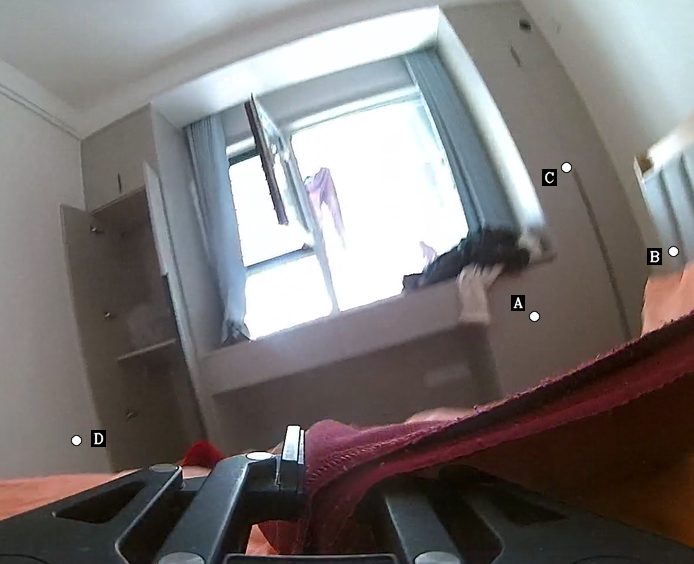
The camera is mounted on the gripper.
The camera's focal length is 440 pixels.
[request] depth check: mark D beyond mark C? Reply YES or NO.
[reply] NO
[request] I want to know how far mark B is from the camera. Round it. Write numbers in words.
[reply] Four feet
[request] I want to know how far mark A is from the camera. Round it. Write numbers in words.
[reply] Six feet
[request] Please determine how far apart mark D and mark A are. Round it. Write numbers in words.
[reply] Seven feet
